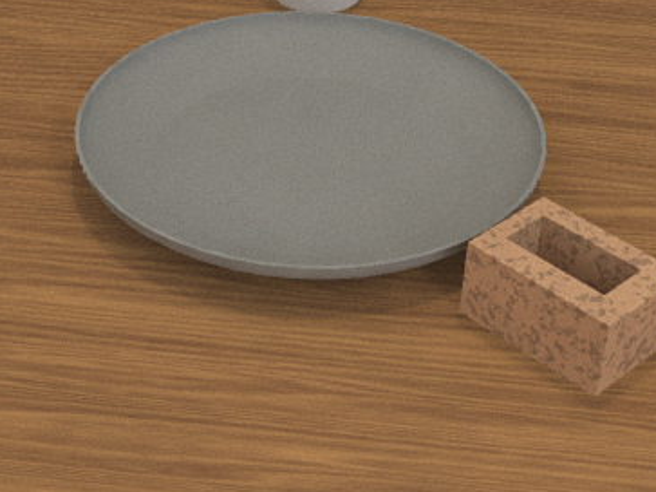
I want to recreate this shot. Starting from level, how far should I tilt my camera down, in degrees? 37
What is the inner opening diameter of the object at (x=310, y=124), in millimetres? 246
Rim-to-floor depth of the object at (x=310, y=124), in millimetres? 22
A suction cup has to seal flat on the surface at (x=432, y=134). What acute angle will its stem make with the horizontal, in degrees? 90
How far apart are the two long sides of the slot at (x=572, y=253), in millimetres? 28
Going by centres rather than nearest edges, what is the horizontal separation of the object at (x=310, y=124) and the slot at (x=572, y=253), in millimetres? 178
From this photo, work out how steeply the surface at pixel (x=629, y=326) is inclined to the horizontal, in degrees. 90
